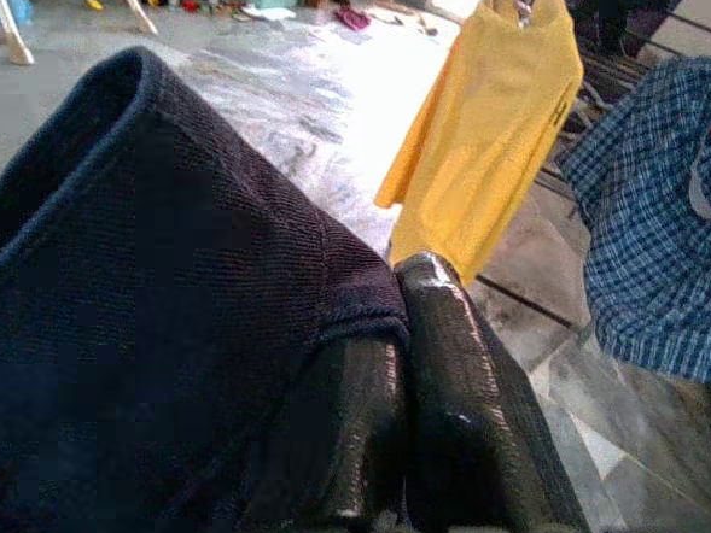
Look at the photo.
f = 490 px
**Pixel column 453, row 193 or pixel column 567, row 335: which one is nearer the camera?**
pixel column 453, row 193

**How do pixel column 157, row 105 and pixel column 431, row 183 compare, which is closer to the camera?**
pixel column 157, row 105

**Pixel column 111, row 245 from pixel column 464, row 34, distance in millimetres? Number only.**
650

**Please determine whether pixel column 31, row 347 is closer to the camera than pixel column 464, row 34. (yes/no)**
Yes.

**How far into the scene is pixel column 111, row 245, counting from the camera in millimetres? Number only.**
64

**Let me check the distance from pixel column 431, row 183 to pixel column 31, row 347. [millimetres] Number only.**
667

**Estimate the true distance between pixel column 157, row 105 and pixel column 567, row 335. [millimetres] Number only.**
1266

